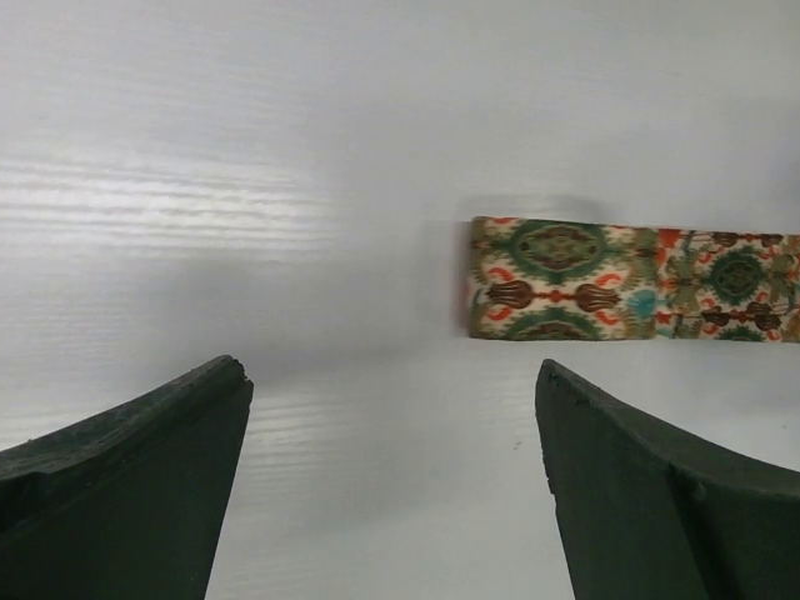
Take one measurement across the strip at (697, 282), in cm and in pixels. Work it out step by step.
Physical size ≈ 5.7 cm
Endpoints: (695, 337), (699, 230)
Size in the image = √((699 - 695)² + (337 - 230)²) = 107 px
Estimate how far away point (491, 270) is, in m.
0.221
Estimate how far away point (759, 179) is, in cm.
30.2
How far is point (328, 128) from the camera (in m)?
0.220
